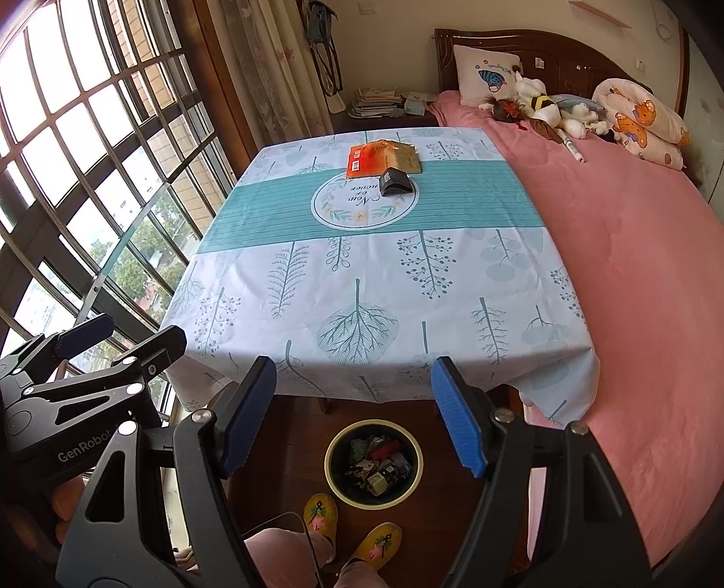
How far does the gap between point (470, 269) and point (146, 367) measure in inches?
14.64

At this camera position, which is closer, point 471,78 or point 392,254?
point 392,254

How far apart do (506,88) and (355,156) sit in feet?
3.61

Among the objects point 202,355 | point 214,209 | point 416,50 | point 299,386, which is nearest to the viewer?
point 202,355

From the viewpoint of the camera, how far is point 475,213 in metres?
0.43

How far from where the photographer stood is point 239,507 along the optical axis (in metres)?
0.68

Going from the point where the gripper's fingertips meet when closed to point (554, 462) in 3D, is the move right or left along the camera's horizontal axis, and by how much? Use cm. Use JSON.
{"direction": "right", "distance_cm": 6.3}

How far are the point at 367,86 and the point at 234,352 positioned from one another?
159.3 cm

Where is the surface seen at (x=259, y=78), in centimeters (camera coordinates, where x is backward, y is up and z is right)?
(-82.7, 80.7, -37.3)

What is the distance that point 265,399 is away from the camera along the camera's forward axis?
100 mm

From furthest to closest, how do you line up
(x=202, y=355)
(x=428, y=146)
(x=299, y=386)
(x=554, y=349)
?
(x=428, y=146)
(x=299, y=386)
(x=202, y=355)
(x=554, y=349)

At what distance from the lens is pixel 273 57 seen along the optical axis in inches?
31.22

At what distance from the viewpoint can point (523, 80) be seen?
3.004ft

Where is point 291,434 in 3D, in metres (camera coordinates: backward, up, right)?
(-0.849, -0.528, -0.221)

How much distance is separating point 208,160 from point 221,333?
0.79 meters

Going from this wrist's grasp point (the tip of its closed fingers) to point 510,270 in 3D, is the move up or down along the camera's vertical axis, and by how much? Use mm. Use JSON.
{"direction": "up", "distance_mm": 55}

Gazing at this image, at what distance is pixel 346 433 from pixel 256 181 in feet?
2.17

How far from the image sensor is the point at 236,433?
0.239 feet

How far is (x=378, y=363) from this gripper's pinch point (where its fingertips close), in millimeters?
187

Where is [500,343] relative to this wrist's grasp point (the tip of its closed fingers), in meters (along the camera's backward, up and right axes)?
(-0.160, -0.034, 0.170)

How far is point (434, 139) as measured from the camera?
24.11 inches

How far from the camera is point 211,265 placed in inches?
18.13

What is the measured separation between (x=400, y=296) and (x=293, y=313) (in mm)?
144

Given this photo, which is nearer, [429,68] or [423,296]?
[423,296]

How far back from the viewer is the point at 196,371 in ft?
1.44

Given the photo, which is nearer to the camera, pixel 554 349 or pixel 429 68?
pixel 554 349

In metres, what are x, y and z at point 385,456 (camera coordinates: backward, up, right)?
(-0.681, -0.493, 0.087)
